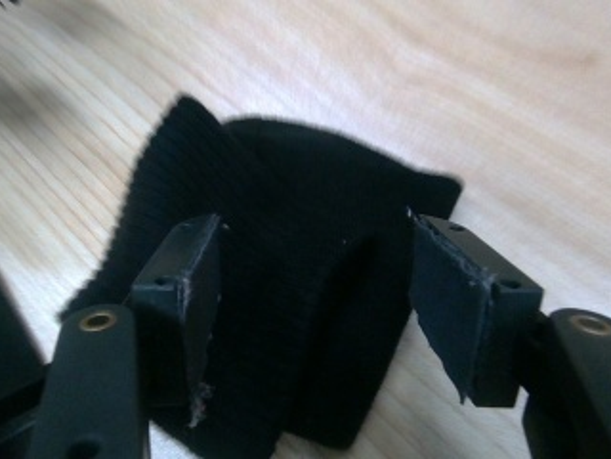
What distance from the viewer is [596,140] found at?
5.63 inches

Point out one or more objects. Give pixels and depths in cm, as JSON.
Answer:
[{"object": "folded sock", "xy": [300, 278], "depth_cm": 9.7}]

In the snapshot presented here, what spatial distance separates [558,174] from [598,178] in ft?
0.038

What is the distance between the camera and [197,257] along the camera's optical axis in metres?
0.075

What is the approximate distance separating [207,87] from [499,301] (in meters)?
0.132

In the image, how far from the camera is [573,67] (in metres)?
0.154

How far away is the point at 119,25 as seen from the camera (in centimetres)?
17.3

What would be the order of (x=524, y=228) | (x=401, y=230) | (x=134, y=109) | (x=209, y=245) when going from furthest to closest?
(x=134, y=109), (x=524, y=228), (x=401, y=230), (x=209, y=245)

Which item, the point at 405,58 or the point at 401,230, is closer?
the point at 401,230

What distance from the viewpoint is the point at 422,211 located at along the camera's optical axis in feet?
0.356

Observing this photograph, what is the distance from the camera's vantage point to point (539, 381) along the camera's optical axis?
6.7cm

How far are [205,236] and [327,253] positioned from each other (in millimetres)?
30

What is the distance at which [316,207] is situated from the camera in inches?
4.29

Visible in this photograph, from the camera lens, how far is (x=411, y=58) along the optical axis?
0.159 m

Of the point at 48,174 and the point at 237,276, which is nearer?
the point at 237,276

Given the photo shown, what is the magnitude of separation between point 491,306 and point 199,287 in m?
0.049

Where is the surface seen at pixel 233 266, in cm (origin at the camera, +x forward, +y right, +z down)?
(10.0, -1.8, 0.9)

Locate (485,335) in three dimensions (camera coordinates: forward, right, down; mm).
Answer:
(69, 29, 17)
